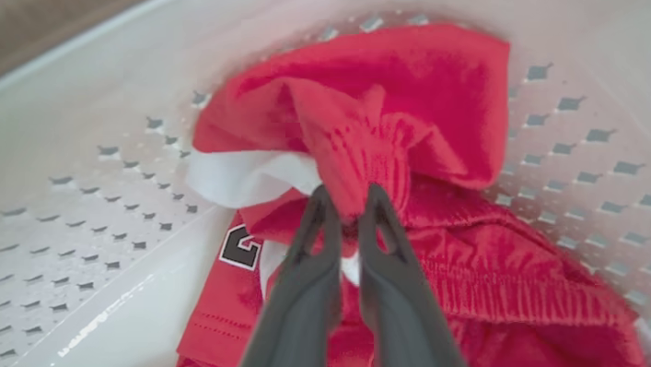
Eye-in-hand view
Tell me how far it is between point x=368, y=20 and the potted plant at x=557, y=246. No potted plant visible
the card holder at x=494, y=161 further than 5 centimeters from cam Not in this picture
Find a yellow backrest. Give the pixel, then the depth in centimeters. Not in frame
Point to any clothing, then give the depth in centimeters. x=433, y=80, 12.7 centimeters
